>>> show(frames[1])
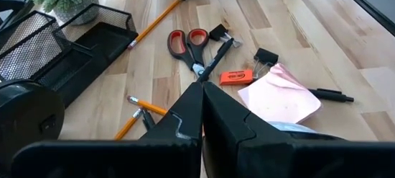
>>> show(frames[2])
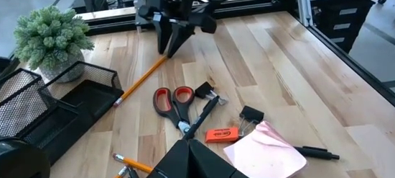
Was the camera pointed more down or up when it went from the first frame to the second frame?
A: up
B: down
A
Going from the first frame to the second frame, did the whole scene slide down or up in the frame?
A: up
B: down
B
